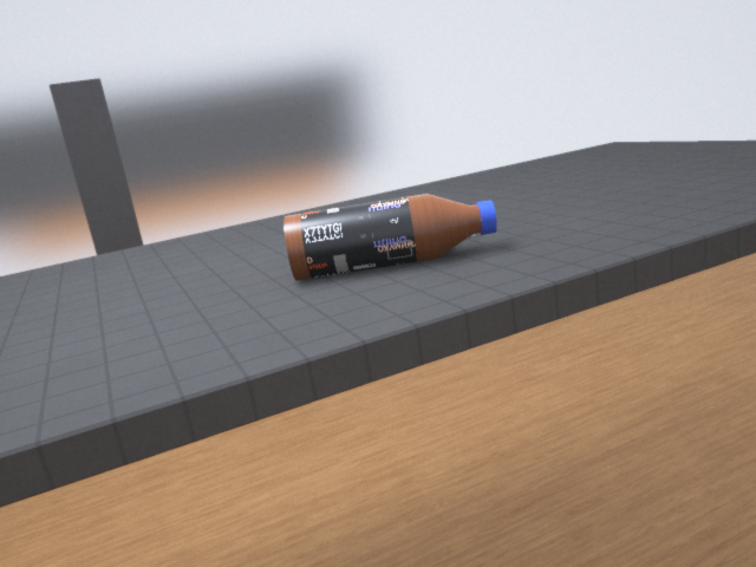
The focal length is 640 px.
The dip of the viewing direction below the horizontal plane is 16 degrees.
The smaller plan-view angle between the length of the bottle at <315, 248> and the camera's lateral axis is 2 degrees.
